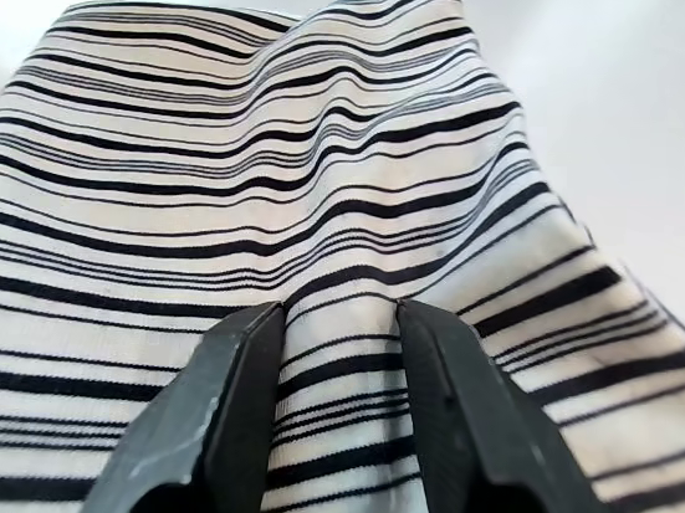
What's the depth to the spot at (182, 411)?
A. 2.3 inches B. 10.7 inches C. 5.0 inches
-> A. 2.3 inches
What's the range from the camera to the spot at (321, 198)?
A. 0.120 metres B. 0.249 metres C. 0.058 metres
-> A. 0.120 metres
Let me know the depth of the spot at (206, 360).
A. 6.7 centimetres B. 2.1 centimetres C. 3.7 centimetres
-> A. 6.7 centimetres
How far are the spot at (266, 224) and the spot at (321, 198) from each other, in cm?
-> 1.9 centimetres.
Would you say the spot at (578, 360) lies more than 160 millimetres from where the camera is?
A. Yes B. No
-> B. No
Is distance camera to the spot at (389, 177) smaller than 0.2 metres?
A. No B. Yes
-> B. Yes
